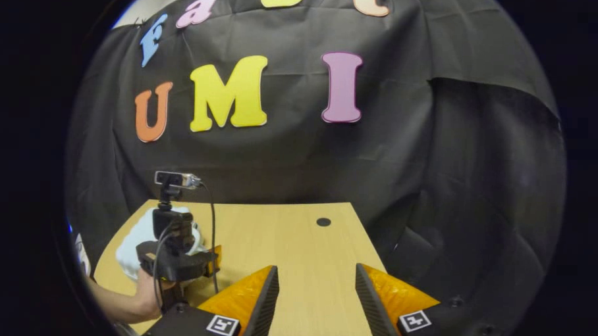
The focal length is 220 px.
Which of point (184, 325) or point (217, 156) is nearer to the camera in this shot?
point (184, 325)

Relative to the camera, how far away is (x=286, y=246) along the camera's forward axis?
2.164 feet

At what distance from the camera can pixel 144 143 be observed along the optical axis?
0.83 meters

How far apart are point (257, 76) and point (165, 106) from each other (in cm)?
42.9

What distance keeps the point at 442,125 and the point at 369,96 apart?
1.174 ft

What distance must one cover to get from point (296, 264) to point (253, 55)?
866mm

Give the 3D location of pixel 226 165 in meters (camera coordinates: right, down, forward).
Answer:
(-0.310, -0.020, 0.891)

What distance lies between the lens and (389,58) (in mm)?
750

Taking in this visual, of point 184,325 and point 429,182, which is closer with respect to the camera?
point 184,325

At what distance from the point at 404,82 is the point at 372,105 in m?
0.20

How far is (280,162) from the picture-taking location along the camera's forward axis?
2.924 feet

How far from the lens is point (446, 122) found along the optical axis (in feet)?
2.49

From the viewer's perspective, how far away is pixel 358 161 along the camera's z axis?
0.90 m

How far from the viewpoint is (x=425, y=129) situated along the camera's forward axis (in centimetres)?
84.8

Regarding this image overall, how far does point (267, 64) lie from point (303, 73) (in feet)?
0.49

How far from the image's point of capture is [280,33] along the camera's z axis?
0.71 meters

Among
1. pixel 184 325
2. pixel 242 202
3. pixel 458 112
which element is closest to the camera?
pixel 184 325

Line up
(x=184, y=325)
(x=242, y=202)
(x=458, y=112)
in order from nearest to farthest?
(x=184, y=325), (x=458, y=112), (x=242, y=202)

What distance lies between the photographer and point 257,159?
2.901 feet

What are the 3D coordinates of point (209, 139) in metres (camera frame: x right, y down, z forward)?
(-0.372, -0.147, 0.850)

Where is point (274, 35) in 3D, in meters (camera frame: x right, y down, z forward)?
(-0.104, -0.615, 0.715)

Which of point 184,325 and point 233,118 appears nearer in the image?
point 184,325

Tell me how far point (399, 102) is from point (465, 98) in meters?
0.30
